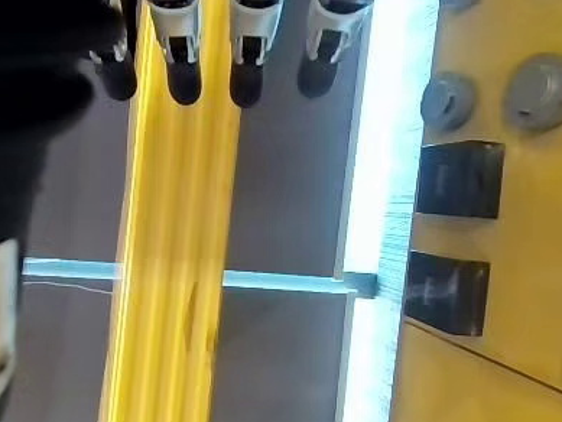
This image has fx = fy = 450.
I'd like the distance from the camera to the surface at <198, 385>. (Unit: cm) 25.6 cm
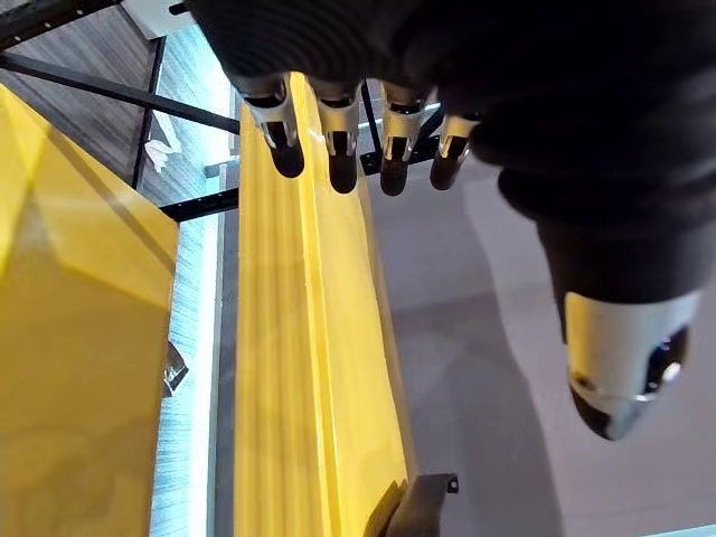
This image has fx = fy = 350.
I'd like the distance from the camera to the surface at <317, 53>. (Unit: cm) 7.0 cm
